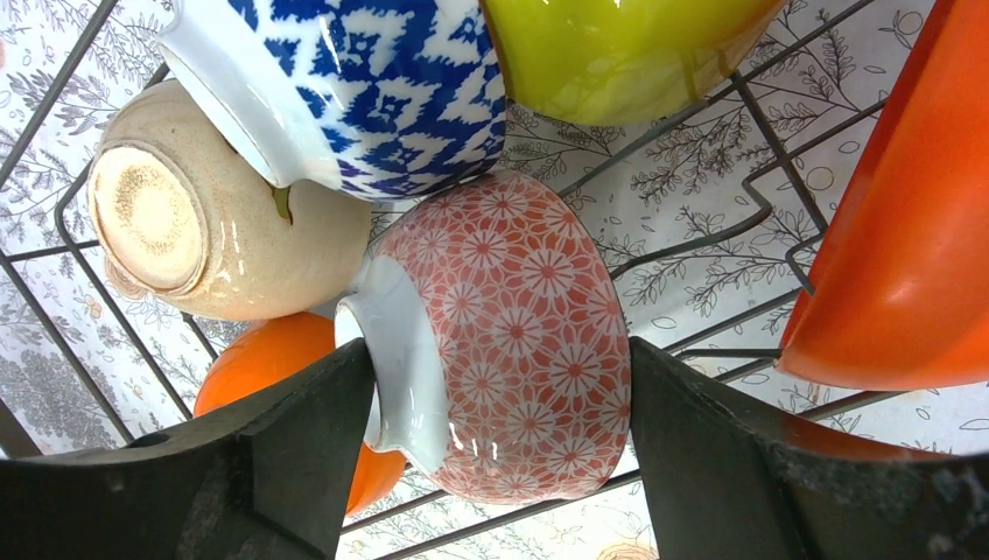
Ranking the red patterned bowl @ (482, 312) and the beige bowl @ (242, 250) by distance from the camera, which comes out farther?
(1) the beige bowl
(2) the red patterned bowl
Answer: 1
Width across the red patterned bowl @ (482, 312), please.
(1) 1.3 inches
(2) 2.7 inches
Answer: 2
Which has more distance from the camera: the yellow-green bowl @ (609, 61) or the orange bowl @ (282, 343)?
(1) the orange bowl
(2) the yellow-green bowl
Answer: 1
